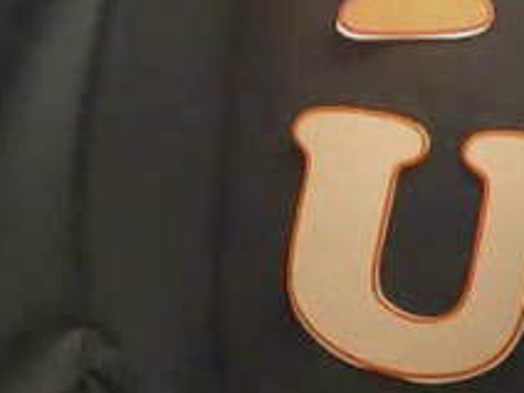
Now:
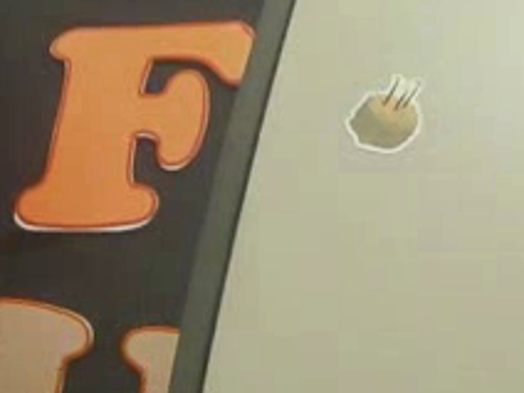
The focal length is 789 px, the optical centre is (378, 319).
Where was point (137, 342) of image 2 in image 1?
[479, 147]
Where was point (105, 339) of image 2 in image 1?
[443, 146]
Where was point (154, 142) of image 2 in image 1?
out of view
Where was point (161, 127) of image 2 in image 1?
out of view
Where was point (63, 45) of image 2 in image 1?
out of view
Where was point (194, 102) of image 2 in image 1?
out of view
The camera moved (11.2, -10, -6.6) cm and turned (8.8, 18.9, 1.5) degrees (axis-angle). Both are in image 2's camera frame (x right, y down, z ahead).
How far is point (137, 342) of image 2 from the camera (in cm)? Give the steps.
In image 1: (479, 147)
Lens distortion: too large to triangulate
Depth by eye ≈ 88.9 cm
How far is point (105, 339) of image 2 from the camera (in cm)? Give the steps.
In image 1: (443, 146)
Lens distortion: too large to triangulate
Depth by eye ≈ 88.6 cm
